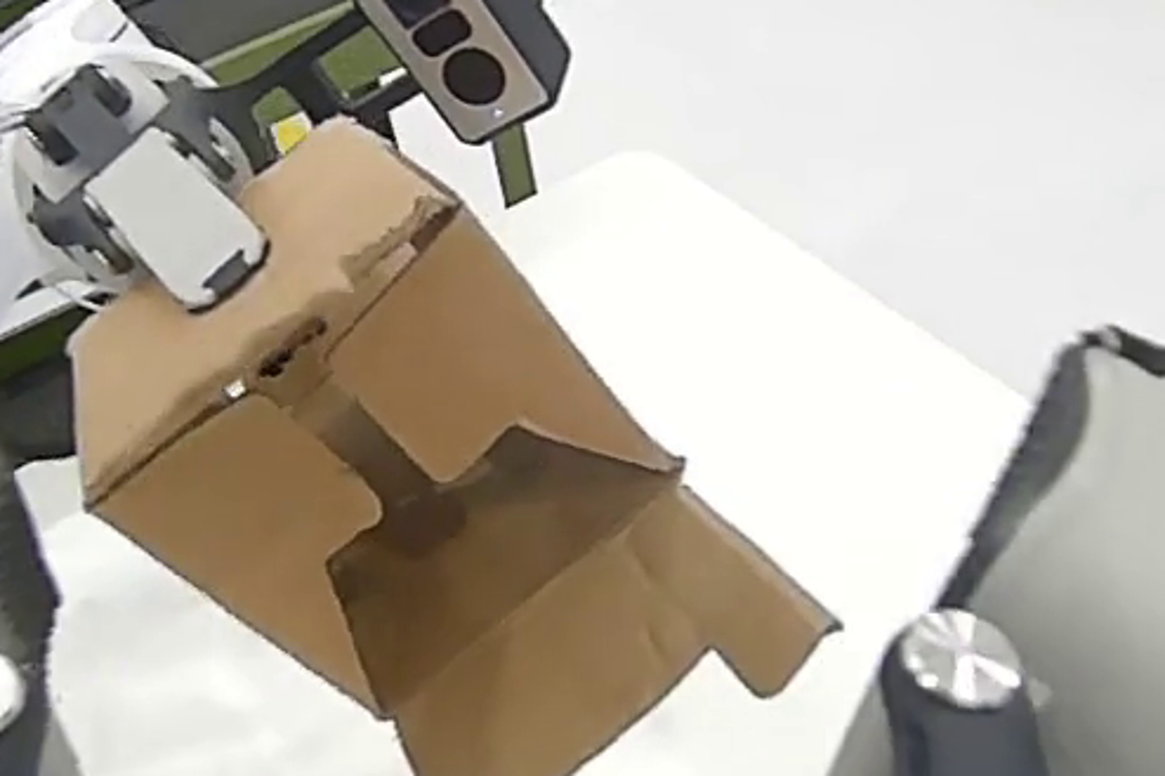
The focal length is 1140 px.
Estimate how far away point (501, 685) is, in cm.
21.4
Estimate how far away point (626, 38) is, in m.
2.383
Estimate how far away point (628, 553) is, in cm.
21.5
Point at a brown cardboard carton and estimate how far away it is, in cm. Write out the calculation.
Location: (317, 454)
Endpoints: (288, 653), (592, 371)
Size in the image = √((592 - 288)² + (653 - 371)²) = 415 px
True size ≈ 7.7 cm
Distance = focal length × true size / size in the image = 1140 × 7.7 / 415 = 21.2 cm
